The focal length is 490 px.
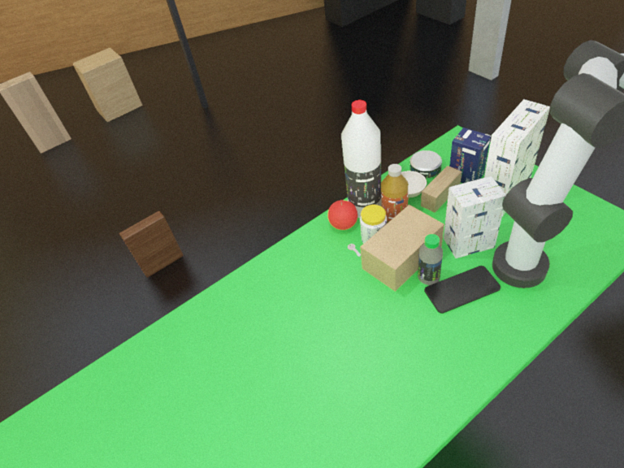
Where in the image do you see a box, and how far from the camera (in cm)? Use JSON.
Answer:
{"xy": [470, 154], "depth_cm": 121.1}

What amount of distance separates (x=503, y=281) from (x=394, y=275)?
0.243 metres

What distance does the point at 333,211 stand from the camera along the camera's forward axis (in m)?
1.190

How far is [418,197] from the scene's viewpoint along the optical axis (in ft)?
4.184

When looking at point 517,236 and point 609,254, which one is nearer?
point 517,236

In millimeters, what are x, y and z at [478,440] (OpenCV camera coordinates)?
(595, 737, 1731)

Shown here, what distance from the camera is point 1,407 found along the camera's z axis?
6.744ft

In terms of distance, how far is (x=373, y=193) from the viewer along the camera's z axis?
1190 millimetres

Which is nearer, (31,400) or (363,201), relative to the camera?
(363,201)

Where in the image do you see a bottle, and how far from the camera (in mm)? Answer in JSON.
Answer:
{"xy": [430, 260], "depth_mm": 1022}

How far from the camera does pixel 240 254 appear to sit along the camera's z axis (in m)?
2.467

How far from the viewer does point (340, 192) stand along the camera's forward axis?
268.7cm

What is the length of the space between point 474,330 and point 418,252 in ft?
0.657

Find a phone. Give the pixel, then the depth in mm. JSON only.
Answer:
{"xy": [461, 289], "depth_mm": 1057}

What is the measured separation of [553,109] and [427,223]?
14.37 inches

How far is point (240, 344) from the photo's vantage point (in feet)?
3.425

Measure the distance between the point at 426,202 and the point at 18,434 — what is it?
1.029m

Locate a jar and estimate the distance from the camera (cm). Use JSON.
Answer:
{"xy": [371, 221], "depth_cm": 110.9}

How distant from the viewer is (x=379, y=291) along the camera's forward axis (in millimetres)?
1091

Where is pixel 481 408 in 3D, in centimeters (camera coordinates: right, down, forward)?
(31.5, 32.4, 90.4)

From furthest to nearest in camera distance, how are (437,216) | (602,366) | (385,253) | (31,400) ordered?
(31,400), (602,366), (437,216), (385,253)
